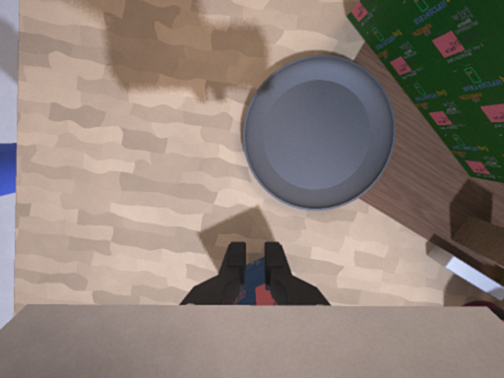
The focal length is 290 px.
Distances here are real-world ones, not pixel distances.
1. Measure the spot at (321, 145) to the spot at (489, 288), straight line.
212 mm
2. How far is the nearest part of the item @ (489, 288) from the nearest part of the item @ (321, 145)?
98 mm
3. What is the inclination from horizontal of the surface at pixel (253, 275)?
90 degrees
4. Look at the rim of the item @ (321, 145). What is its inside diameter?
135 mm
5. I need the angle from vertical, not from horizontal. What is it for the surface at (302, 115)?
90 degrees
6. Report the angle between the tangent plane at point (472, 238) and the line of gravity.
0 degrees
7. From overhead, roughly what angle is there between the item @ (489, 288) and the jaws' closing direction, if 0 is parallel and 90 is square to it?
31 degrees
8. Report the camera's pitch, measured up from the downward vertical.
11 degrees
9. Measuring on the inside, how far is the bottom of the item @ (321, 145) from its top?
9 mm
